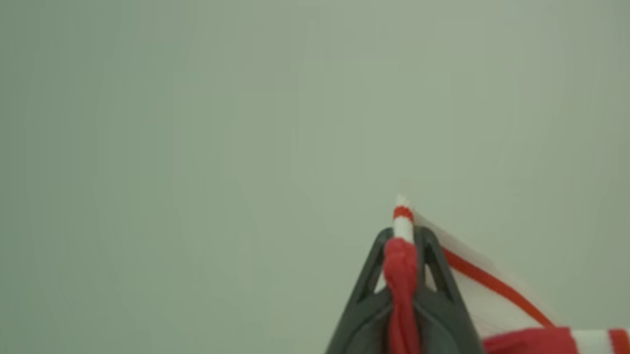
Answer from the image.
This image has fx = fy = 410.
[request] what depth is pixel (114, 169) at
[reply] 46.8 centimetres
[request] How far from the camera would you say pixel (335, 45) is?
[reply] 50.7 centimetres
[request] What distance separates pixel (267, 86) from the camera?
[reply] 49.2 centimetres
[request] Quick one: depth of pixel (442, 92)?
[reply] 50.6 centimetres
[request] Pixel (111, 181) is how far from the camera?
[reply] 46.5 centimetres
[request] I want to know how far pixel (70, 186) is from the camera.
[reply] 46.3 centimetres
